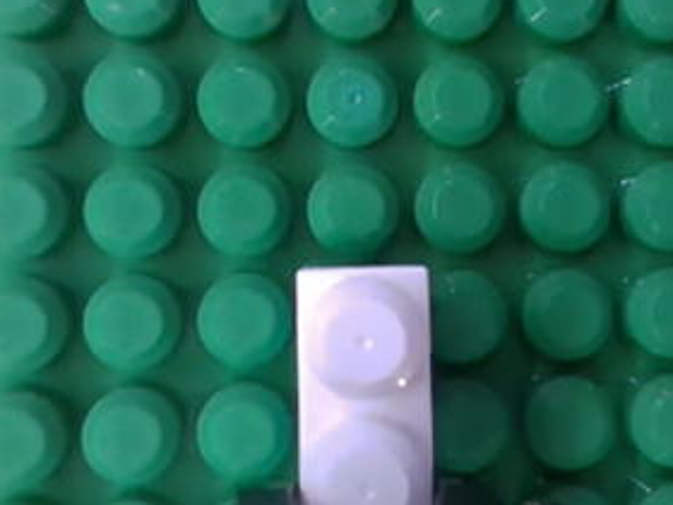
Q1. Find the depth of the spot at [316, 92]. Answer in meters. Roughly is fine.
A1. Approximately 0.26 meters.

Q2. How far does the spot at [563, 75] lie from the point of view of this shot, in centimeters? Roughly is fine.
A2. Around 26 centimeters.

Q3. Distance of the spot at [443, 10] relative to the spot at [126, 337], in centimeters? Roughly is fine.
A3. roughly 11 centimeters

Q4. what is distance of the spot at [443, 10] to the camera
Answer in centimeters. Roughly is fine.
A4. The spot at [443, 10] sits about 26 centimeters away.

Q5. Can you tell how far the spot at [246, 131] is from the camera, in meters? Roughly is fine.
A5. About 0.26 meters from the camera.

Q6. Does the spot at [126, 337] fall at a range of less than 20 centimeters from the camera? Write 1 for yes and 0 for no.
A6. 0

